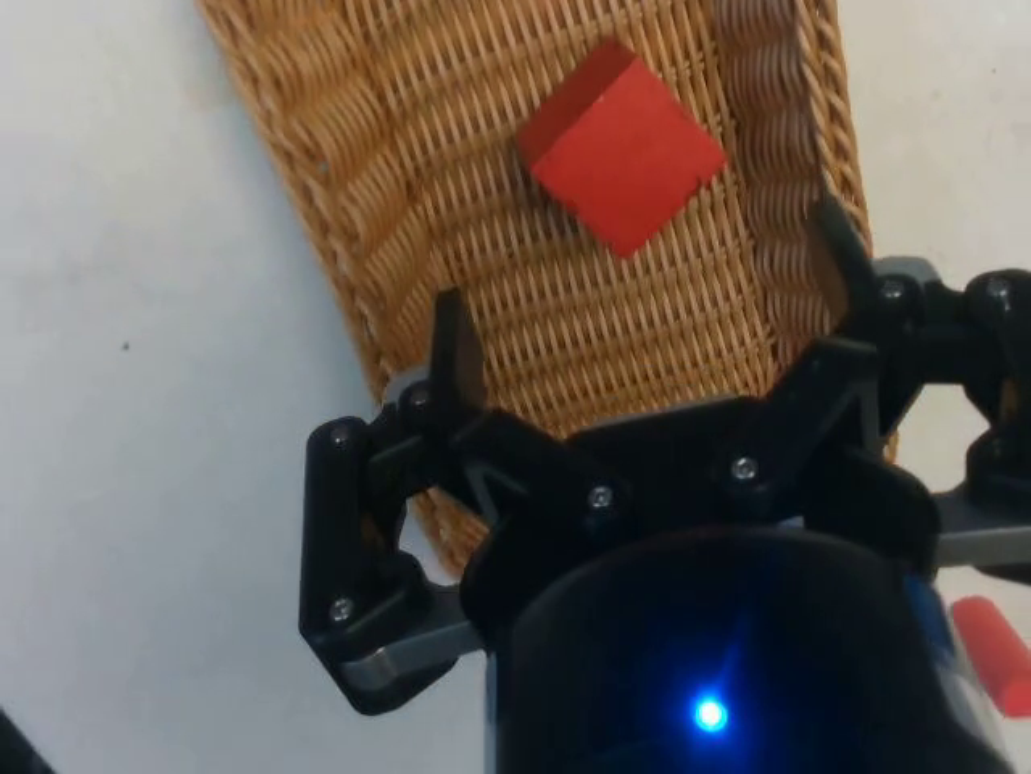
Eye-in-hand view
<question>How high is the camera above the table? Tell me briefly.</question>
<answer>The camera is at 39.3 cm.</answer>
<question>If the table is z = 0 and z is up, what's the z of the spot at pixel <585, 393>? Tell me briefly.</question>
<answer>Its height is 1.6 cm.</answer>
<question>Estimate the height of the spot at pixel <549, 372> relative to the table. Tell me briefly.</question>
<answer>Its height is 1.6 cm.</answer>
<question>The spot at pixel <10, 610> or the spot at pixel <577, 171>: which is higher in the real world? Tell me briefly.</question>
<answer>The spot at pixel <577, 171> is higher.</answer>
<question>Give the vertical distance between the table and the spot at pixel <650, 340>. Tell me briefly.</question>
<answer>Its height is 1.6 cm.</answer>
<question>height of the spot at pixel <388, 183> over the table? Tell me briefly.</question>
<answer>Its height is 2.4 cm.</answer>
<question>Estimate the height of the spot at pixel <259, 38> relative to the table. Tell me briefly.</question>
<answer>Its height is 5.4 cm.</answer>
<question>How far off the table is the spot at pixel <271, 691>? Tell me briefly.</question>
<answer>It's 0.0 cm up.</answer>
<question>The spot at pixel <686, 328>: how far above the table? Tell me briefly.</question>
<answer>It's 1.6 cm up.</answer>
